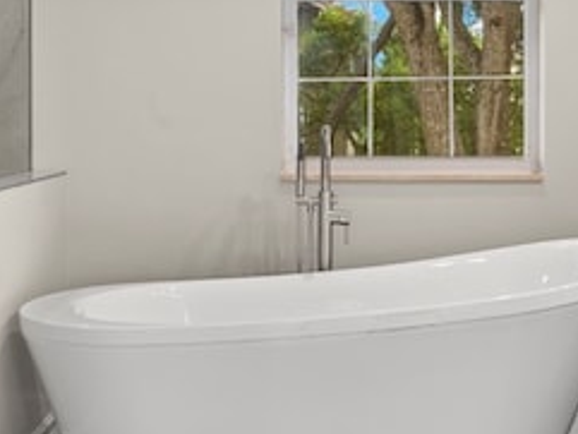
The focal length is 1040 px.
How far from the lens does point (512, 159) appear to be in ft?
12.2

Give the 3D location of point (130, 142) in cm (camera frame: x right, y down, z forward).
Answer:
(-55, -26, 362)

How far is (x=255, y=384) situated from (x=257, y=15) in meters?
1.47

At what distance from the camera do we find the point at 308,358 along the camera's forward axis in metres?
2.55

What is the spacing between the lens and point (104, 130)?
3618mm

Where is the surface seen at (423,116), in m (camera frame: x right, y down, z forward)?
(0.48, -0.36, 3.71)

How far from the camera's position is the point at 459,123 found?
146 inches

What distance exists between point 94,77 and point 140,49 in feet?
0.62

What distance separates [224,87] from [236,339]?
129 cm

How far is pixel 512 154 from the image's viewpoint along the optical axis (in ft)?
12.2

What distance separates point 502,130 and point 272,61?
2.86ft

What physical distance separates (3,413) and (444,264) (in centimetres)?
139

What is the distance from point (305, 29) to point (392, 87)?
375 millimetres

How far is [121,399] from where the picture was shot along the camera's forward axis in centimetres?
261

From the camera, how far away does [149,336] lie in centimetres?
252

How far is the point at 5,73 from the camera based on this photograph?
3331mm

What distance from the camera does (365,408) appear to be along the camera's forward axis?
8.52 ft

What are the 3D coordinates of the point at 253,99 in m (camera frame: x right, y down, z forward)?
(-0.12, -0.41, 3.59)
